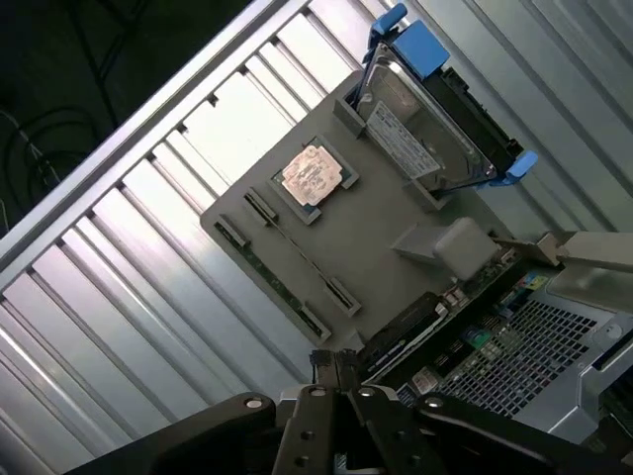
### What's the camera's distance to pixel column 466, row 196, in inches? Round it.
14 inches

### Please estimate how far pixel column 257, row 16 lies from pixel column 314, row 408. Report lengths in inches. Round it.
15 inches

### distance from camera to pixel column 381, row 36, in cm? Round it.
21 centimetres

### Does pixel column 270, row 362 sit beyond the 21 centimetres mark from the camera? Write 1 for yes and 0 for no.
1

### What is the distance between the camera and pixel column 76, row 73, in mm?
1125 millimetres

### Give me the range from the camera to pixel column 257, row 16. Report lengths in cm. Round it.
36 centimetres

